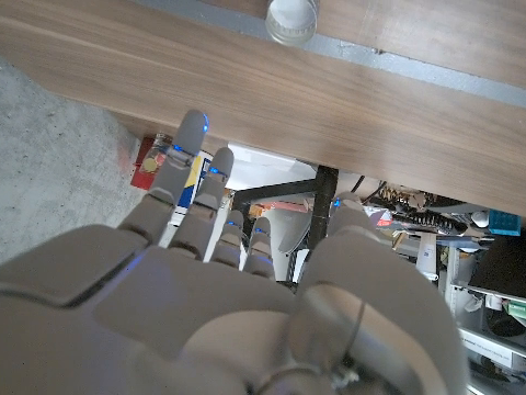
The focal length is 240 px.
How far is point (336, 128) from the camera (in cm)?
32.2
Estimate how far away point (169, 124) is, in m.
0.435
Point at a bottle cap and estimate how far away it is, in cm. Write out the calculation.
Location: (292, 18)
Opposite edges: (265, 23), (316, 23)
Apparent size = 316 - 265 = 51 px
Real size ≈ 3.7 cm
Depth = focal length · real size / apparent size = 240 · 3.7 / 51 = 17.4 cm
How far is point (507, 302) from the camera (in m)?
1.634
